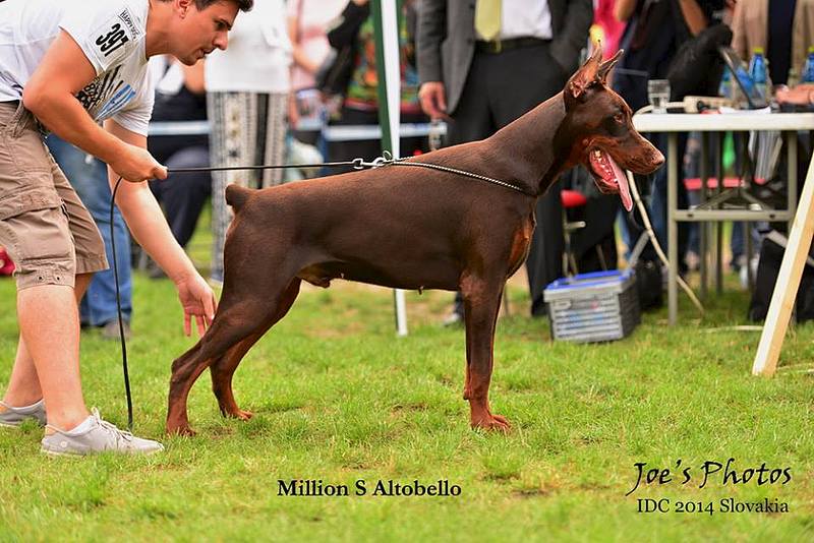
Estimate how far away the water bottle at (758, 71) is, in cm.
1265.6
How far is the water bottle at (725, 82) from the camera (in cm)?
1386.7
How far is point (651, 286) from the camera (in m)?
14.266
